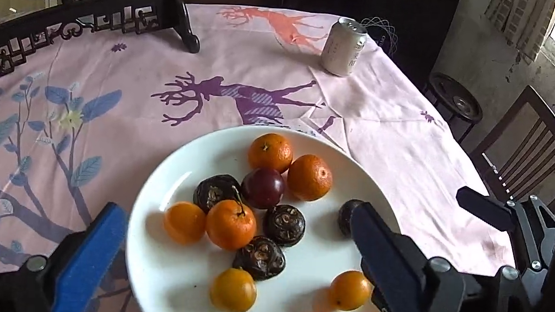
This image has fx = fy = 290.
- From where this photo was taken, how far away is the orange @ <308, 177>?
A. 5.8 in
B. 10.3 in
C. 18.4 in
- B
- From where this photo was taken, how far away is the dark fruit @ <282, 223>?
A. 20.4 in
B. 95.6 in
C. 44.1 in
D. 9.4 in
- D
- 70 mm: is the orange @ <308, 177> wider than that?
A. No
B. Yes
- A
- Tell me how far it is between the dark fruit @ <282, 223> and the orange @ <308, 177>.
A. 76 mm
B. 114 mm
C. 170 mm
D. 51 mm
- D
